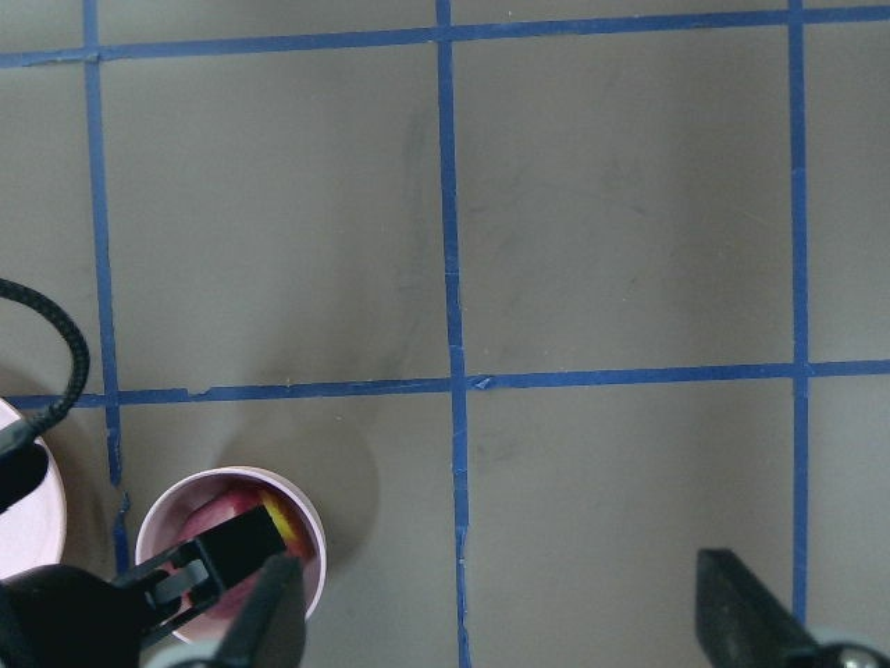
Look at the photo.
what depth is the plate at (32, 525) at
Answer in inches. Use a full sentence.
The plate at (32, 525) lies at roughly 17.8 in from the camera.
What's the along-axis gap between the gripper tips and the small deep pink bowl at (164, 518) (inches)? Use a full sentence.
Ignoring sideways offset, the small deep pink bowl at (164, 518) is ahead of the fingertips along the tool axis by 9.4 in.
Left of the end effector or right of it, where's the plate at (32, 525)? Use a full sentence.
From the hand's current position, the plate at (32, 525) is to the left.
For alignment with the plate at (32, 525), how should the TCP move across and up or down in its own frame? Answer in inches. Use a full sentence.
To center the plate at (32, 525) on the tool axis, the gripper moves 12.1 in to the left and 4.1 in down.
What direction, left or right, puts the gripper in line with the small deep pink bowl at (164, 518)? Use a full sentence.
To bring the tool in line with the small deep pink bowl at (164, 518), nudge it left.
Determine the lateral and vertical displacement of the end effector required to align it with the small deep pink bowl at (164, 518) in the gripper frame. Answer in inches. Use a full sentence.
To line the gripper up with the small deep pink bowl at (164, 518) in its own frame, it should move 7.6 in to the left and 3.3 in down.
